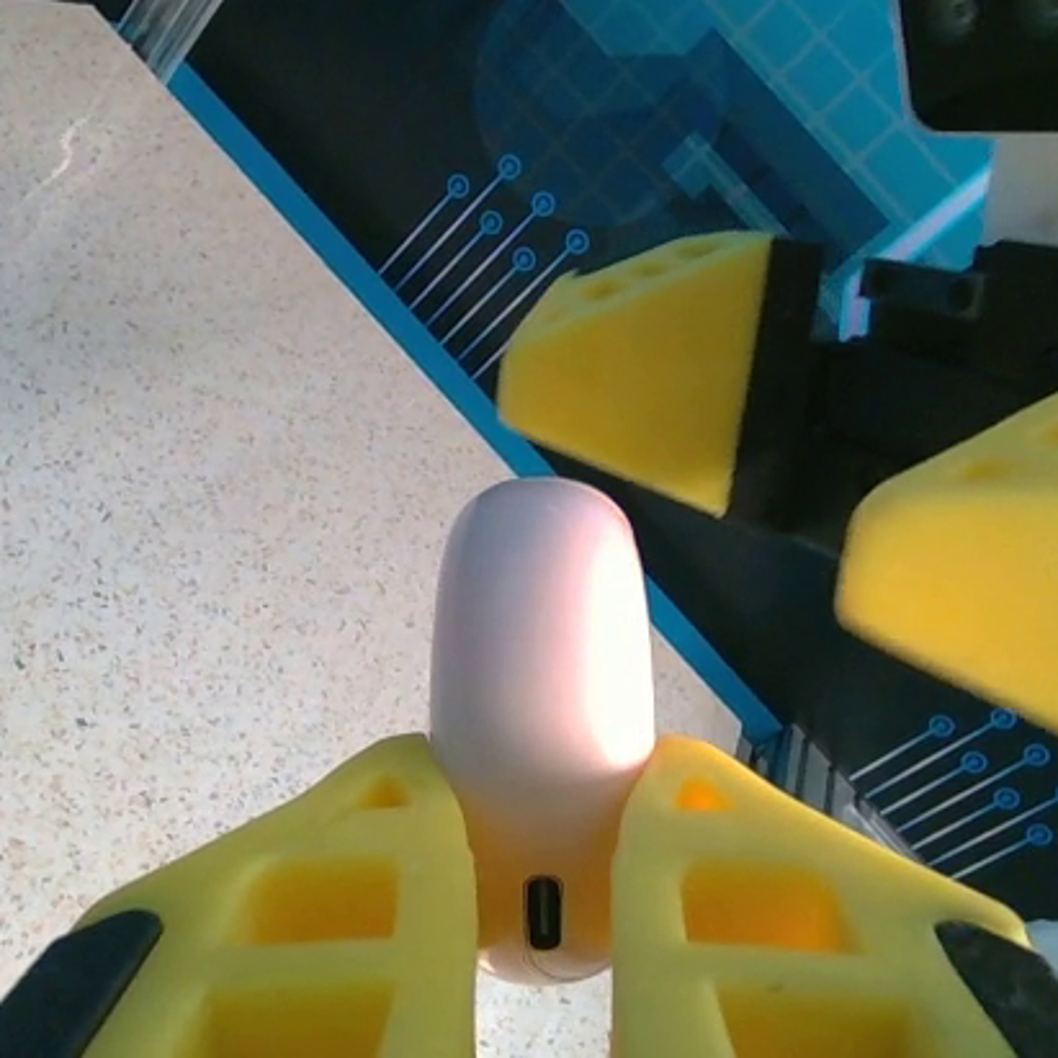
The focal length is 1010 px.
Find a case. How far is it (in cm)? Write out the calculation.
Position in the image: (536, 675)
Edges: (541, 480), (541, 982)
Span in the image = 982 - 480 = 502 px
Real span ≈ 4.4 cm
Depth = focal length * real span / span in the image = 1010 * 4.4 / 502 = 8.9 cm
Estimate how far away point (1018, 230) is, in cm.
17.9
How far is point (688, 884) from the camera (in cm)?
6.8
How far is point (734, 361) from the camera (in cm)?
19.7
